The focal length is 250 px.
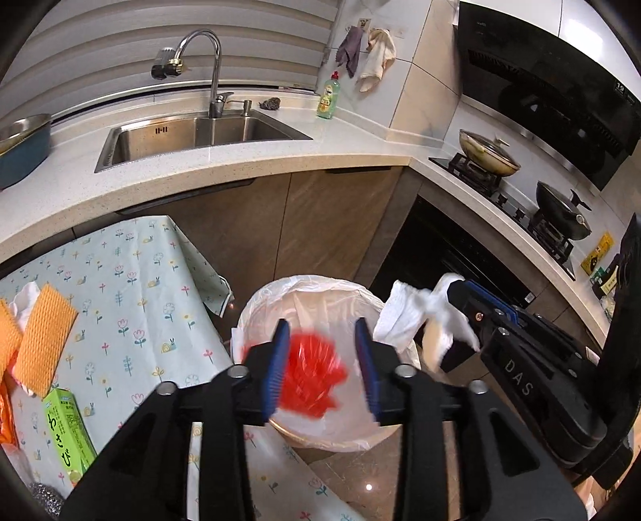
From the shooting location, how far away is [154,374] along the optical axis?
0.643 feet

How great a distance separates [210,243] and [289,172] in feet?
0.825

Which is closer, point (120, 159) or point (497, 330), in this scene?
point (497, 330)

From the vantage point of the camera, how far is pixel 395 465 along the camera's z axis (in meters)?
0.715

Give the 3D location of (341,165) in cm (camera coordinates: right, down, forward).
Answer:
(5.3, -25.4, 63.0)

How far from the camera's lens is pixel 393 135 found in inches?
34.55

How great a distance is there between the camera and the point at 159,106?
0.618 meters

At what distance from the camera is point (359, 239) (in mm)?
1026

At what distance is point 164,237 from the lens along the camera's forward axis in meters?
0.340

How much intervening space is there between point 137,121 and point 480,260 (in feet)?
4.342

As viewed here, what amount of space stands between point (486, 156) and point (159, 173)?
105.5cm

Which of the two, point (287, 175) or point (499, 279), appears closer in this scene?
point (287, 175)

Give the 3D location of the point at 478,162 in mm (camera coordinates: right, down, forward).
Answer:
(652, -408, 818)

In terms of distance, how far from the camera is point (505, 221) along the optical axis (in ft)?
2.088

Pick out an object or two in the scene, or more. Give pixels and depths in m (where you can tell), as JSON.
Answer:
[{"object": "steel scourer", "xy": [44, 501]}, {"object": "lined bin", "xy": [256, 316], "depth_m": 0.314}, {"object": "table", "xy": [132, 281], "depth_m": 0.266}, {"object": "red wrapper", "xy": [310, 375]}, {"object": "green box", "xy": [68, 433]}]

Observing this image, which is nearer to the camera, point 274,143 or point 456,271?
point 274,143

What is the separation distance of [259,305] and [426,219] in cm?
77.1

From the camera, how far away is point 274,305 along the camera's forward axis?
34.1 centimetres
